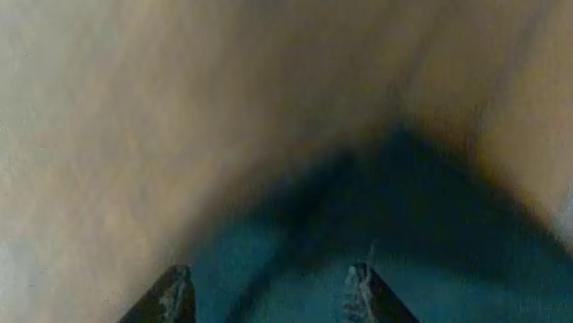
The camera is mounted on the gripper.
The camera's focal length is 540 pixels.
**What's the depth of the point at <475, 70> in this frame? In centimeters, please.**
Approx. 11.8 cm.

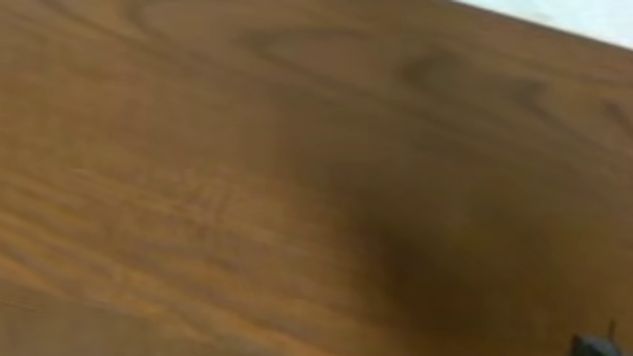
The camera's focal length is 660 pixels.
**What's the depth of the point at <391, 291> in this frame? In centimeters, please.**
Approx. 47.1 cm.

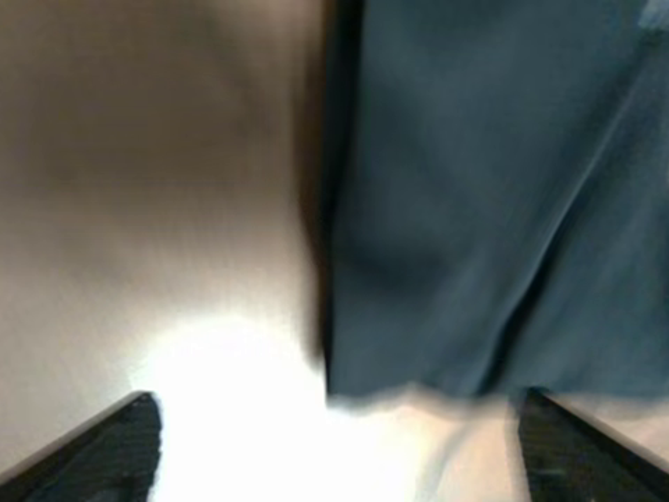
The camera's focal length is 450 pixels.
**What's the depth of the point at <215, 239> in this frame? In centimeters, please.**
Approx. 17.2 cm.

